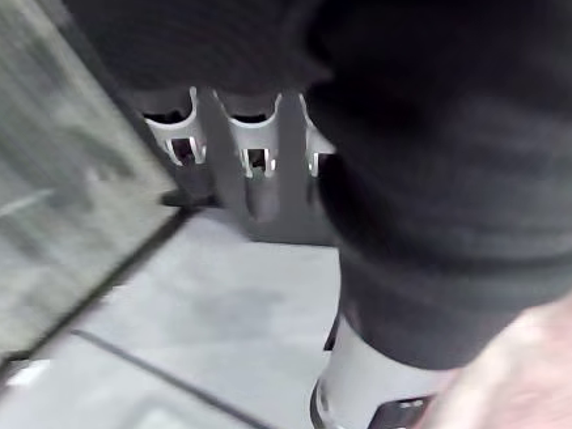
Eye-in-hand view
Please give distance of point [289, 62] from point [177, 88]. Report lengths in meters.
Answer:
Best guess: 0.037 meters.
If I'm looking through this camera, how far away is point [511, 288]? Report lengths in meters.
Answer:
I'd say 0.070 meters.
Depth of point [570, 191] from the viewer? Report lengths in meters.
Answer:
Roughly 0.060 meters.
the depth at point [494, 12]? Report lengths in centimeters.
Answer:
The camera is 5.0 centimeters from point [494, 12].
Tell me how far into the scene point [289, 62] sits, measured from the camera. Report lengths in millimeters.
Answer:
I'd estimate 75 millimeters.
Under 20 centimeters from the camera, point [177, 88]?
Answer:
yes
